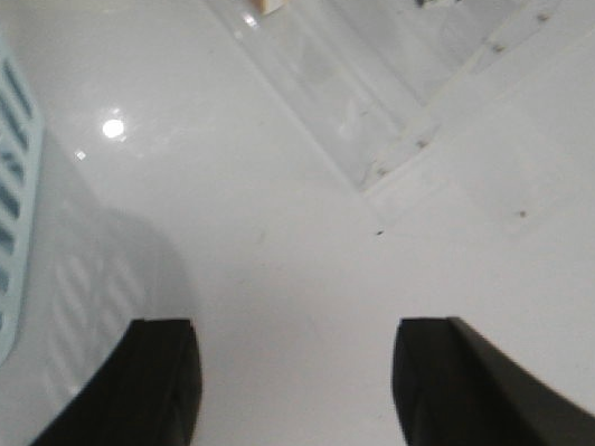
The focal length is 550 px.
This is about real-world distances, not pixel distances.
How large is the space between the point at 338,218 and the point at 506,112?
0.137 m

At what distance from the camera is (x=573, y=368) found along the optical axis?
311 mm

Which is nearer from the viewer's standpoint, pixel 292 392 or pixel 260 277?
pixel 292 392

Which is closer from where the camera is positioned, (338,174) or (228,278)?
(228,278)

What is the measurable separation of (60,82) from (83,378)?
191mm

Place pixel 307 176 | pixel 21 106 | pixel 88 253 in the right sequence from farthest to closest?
pixel 307 176 > pixel 88 253 > pixel 21 106

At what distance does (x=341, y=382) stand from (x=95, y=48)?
269 millimetres

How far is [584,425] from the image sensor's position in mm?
77

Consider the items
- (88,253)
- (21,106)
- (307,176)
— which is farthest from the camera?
(307,176)

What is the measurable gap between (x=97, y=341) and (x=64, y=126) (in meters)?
0.140

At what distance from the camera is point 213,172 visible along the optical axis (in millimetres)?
343

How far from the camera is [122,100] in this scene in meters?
0.357

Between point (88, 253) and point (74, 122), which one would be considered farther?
point (74, 122)

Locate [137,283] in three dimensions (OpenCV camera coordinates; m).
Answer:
(-0.092, 0.035, 0.316)

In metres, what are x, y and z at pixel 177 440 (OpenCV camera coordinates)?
(-0.020, 0.036, 0.093)

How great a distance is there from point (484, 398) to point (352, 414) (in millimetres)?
221

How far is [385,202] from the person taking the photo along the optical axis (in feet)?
1.119

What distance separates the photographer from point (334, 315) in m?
0.315

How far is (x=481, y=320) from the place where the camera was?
0.318 meters

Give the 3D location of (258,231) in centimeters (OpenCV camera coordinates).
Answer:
(-2.3, 0.5, 33.1)

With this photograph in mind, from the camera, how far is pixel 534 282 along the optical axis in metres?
0.327

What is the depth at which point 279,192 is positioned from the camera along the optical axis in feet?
1.116

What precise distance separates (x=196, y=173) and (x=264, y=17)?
12.8 centimetres
